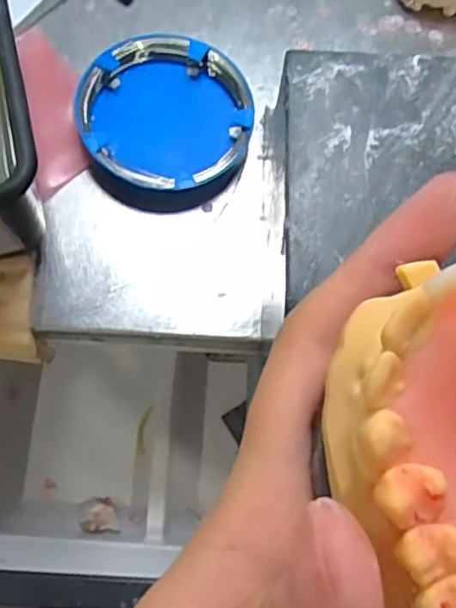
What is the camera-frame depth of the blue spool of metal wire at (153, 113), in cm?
28.8
